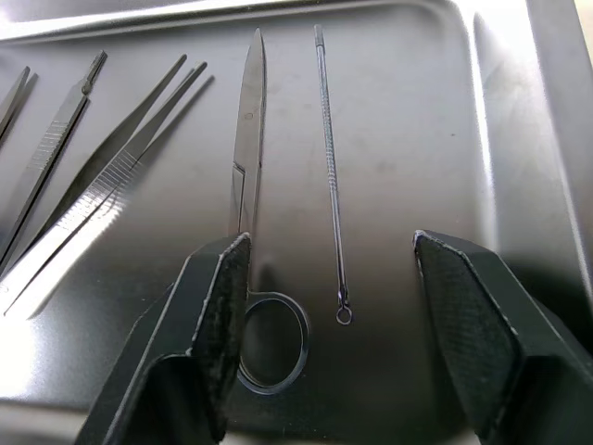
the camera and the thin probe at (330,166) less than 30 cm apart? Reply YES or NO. YES
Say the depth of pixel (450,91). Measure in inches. 4.8 in, roughly.
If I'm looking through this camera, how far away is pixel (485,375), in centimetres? Its depth is about 6.6 cm.
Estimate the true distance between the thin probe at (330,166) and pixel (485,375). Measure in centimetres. Roughly 7.5 cm.
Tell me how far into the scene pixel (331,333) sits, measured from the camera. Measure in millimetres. Roughly 95 mm.
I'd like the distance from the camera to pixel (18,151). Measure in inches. Maybe 5.8 in.
